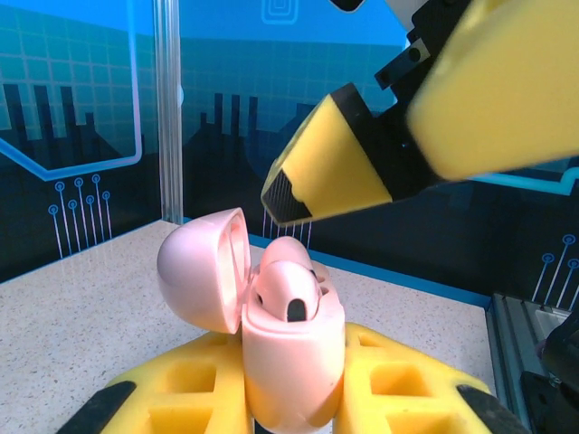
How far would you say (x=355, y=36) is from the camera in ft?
2.028

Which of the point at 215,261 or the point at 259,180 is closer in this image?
the point at 215,261

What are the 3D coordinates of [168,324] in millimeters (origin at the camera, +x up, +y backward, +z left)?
(-150, -488, 168)

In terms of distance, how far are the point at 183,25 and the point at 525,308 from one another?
860mm

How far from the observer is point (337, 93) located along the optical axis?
0.160 m

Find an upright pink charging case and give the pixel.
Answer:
(289, 362)

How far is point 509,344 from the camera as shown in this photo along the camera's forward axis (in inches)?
19.74

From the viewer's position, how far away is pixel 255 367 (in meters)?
0.063

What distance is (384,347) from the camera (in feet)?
0.241

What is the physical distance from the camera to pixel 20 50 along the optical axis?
20.91 inches

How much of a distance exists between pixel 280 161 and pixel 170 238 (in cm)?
9.3

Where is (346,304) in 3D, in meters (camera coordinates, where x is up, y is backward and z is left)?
(-0.142, -0.568, -0.091)

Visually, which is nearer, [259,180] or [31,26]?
[31,26]

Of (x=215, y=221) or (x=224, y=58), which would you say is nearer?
(x=215, y=221)

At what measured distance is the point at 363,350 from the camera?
7.3cm

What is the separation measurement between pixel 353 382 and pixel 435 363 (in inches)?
0.71

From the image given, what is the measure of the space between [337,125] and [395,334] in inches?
16.82

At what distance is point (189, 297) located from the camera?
6.4 cm
